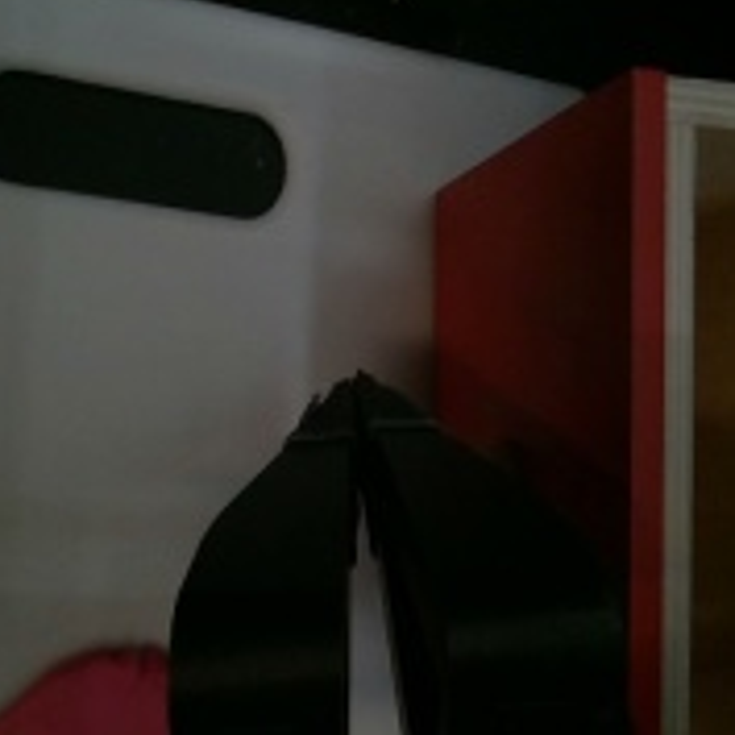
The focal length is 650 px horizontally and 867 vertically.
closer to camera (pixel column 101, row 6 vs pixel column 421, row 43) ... pixel column 101, row 6
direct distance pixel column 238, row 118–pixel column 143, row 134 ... 2.7 centimetres
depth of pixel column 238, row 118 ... 18.1 centimetres
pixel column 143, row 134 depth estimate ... 17.5 centimetres
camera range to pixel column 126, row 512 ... 17.6 centimetres
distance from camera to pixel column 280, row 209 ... 18.4 centimetres
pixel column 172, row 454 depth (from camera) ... 17.9 centimetres
